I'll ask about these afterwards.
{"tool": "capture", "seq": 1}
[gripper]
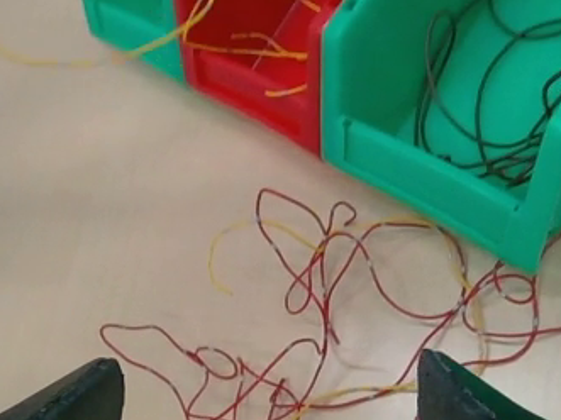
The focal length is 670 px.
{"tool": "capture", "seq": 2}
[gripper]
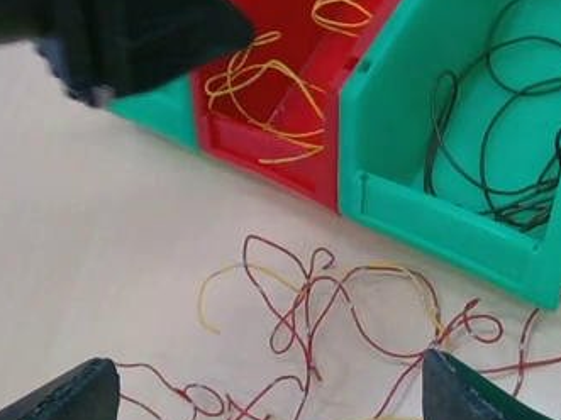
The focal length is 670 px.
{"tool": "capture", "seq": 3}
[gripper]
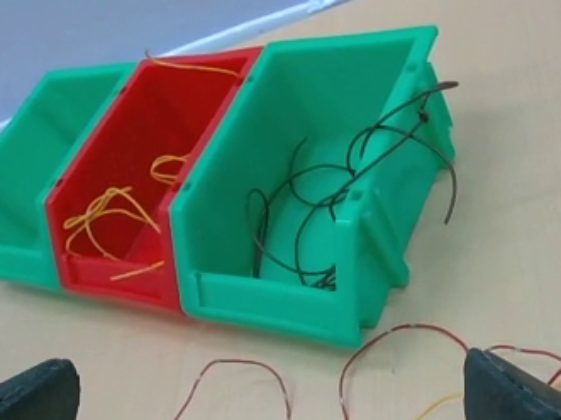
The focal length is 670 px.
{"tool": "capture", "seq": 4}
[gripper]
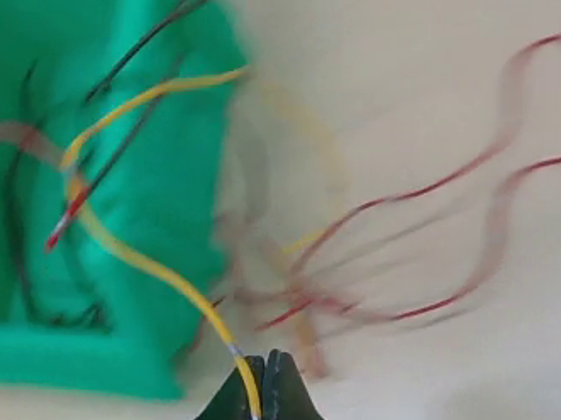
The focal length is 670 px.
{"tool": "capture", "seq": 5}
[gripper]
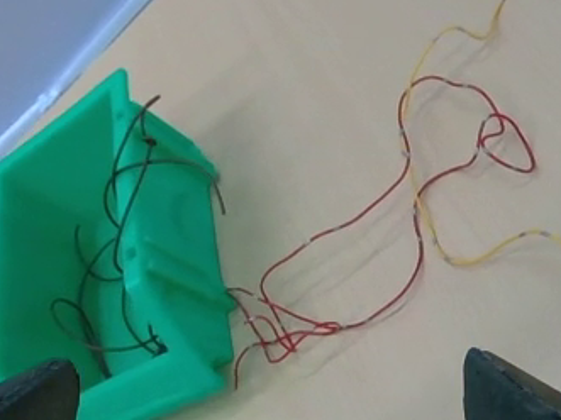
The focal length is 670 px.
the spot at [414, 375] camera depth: 28.7 cm
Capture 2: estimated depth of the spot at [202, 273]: 41.8 cm
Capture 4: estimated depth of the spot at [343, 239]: 25.1 cm
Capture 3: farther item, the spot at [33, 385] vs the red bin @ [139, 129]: The red bin @ [139, 129]
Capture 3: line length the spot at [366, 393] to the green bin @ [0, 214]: 35.5 cm
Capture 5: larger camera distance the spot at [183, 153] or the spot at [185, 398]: The spot at [183, 153]
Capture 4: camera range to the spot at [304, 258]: 25.4 cm
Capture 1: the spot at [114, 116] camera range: 49.3 cm
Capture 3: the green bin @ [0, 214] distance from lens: 55.0 cm
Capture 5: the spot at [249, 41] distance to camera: 45.7 cm
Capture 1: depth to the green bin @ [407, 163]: 29.8 cm
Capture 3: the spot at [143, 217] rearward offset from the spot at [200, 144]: 9.8 cm
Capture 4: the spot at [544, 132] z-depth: 23.5 cm
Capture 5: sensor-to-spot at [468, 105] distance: 33.0 cm
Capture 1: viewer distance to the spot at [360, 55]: 30.9 cm
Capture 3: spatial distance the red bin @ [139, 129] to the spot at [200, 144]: 11.5 cm
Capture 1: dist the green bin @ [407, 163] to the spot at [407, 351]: 8.6 cm
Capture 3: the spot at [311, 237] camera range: 43.0 cm
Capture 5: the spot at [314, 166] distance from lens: 37.6 cm
